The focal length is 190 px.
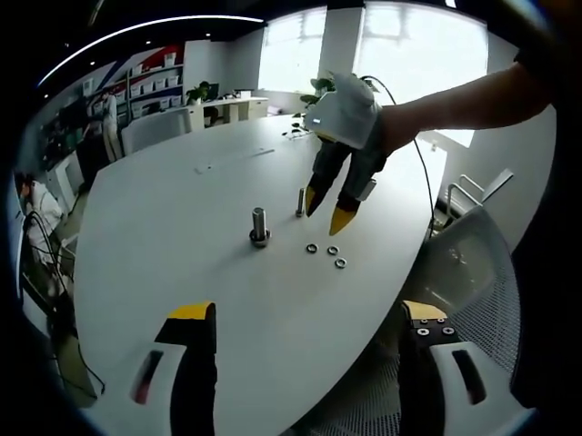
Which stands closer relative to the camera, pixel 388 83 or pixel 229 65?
pixel 388 83

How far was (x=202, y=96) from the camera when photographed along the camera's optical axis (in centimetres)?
246.8

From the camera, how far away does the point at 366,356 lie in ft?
0.607

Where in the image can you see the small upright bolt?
(300, 203)

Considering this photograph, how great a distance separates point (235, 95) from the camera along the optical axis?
2996 mm

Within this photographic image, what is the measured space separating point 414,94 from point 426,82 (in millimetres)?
274

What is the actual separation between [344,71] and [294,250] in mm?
3057

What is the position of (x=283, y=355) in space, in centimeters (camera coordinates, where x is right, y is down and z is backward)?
(-2.0, 15.5, -18.4)

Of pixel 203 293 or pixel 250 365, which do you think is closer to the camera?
pixel 250 365

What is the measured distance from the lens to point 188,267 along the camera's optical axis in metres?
0.260

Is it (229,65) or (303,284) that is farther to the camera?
(229,65)

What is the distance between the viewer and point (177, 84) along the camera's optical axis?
9.431 ft

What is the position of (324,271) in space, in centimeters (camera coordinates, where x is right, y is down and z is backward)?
(3.6, 7.5, -28.7)

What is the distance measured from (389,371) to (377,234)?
10.13 inches

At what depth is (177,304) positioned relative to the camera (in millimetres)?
209

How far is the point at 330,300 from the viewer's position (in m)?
0.249

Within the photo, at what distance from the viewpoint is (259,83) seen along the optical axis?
332.2 cm

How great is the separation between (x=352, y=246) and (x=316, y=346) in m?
0.188
